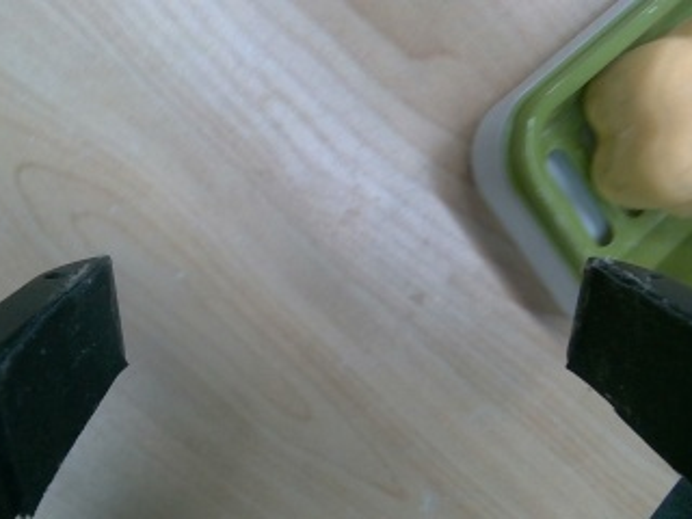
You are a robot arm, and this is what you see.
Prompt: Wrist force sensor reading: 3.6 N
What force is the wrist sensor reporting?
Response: The wrist sensor is reporting a force of 3.6 N.

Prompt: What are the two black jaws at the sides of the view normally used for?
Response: They are used for gripping and holding objects.

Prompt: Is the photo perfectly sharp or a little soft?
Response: The photo is a little soft, with fine details slightly blurred.

Prompt: distance camera pixel 42,379
I need it in cm.
Response: 6.4 centimetres

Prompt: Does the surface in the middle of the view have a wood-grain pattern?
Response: Yes, it does.

Prompt: Roughly how far is pixel 225,204 from pixel 567,213 in the actual scene in cm?
Response: 10.8 centimetres

